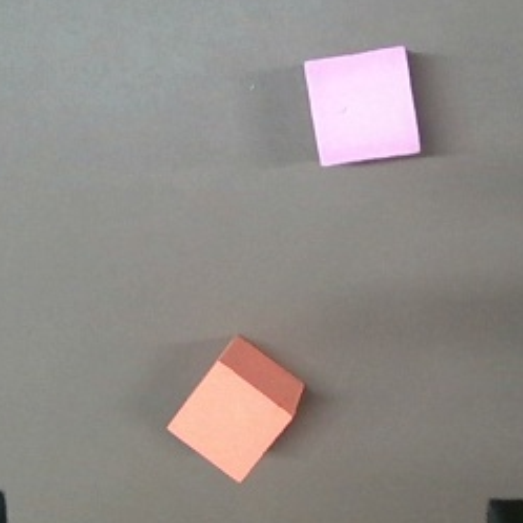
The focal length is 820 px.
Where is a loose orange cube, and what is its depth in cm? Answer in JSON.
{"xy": [236, 408], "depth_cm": 51.6}
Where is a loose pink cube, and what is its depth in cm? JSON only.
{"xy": [360, 103], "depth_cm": 47.9}
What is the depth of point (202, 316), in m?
0.57
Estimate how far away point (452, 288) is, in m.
0.55
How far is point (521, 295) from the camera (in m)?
0.55
